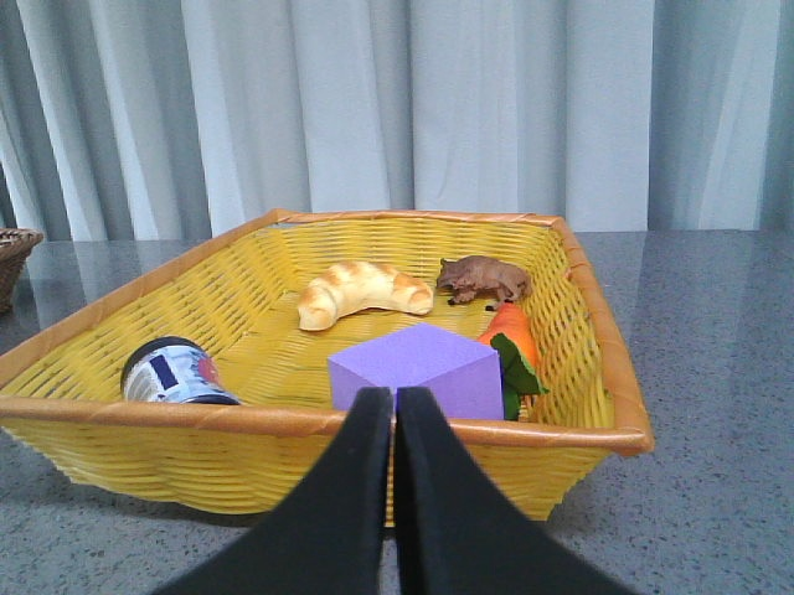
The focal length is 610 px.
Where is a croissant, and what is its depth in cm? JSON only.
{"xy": [354, 285], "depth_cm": 49.3}
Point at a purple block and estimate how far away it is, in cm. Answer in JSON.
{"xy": [423, 353], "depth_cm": 29.0}
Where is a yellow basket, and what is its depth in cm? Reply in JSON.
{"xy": [227, 296], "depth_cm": 47.0}
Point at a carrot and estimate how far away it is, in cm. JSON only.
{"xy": [511, 321], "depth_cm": 38.2}
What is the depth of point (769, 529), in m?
0.269
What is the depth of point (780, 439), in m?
0.332
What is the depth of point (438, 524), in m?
0.069
